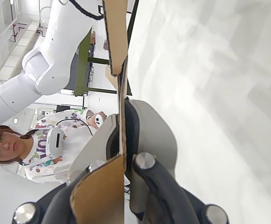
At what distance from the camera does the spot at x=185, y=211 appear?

6.6 cm.

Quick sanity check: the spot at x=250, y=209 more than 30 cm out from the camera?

No.

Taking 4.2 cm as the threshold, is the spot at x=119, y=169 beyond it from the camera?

Yes.

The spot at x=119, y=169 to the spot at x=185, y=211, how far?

3.3 cm.

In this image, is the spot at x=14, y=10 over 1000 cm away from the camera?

No.

